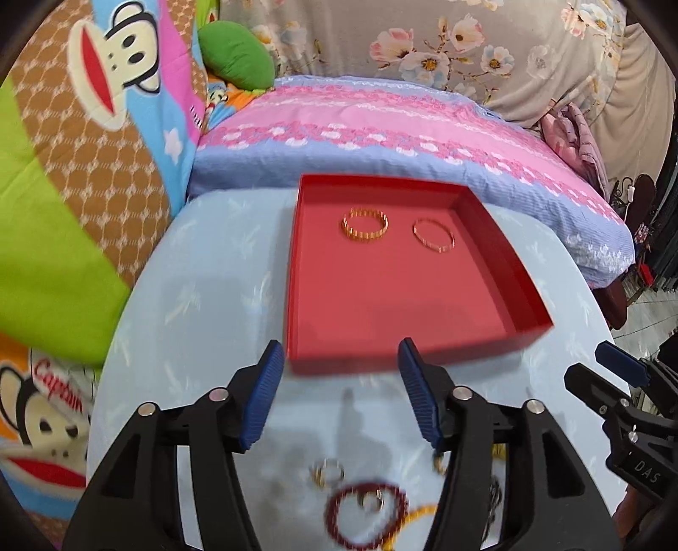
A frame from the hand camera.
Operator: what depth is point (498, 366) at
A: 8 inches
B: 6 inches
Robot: A: 8 inches
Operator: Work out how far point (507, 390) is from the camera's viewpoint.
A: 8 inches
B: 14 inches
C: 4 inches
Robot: A: 8 inches
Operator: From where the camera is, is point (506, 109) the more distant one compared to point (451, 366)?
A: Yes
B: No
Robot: A: Yes
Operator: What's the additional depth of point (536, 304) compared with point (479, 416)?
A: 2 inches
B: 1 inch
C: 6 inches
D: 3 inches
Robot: C: 6 inches
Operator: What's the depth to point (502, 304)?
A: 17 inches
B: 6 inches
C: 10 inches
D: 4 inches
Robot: C: 10 inches
